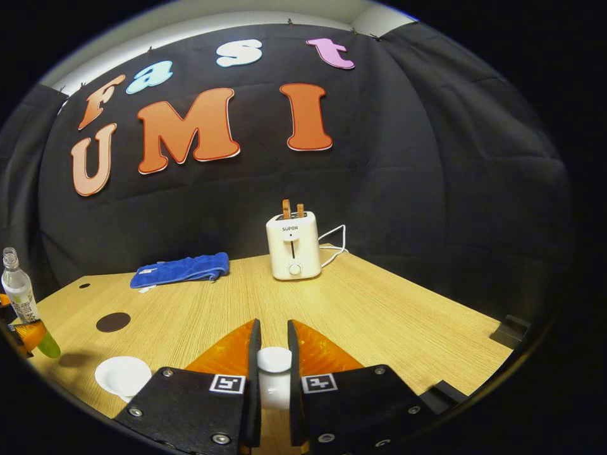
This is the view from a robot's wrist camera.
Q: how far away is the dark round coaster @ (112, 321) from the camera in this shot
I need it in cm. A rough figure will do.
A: 23
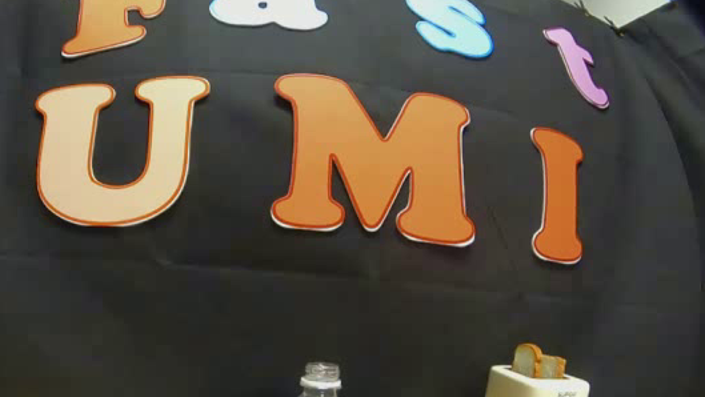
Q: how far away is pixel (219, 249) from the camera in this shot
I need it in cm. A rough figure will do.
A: 66
